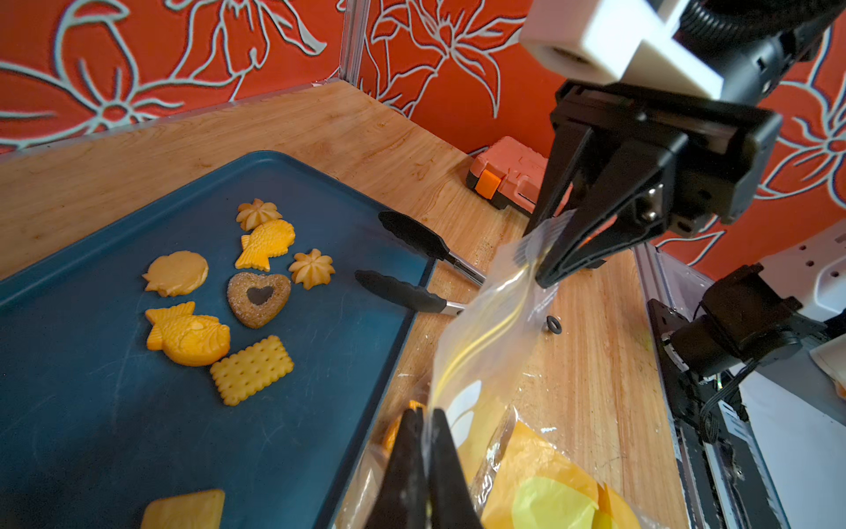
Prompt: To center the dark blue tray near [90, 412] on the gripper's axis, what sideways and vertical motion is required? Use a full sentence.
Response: The sideways and vertical offset from the gripper's axis to the dark blue tray near [90, 412] is 20.8 centimeters to the left and 7.5 centimeters down.

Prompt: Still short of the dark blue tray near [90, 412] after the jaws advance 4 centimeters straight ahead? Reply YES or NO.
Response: YES

